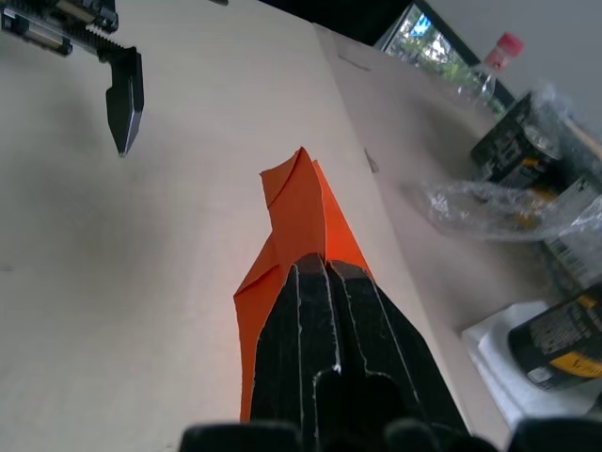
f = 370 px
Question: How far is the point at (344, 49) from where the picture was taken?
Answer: 638mm.

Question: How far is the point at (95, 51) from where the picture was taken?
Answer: 225mm.

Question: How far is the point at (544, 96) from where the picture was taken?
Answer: 481mm.

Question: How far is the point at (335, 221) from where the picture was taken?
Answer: 125mm.

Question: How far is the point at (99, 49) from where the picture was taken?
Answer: 223mm.

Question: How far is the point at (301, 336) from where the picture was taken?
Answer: 62mm.

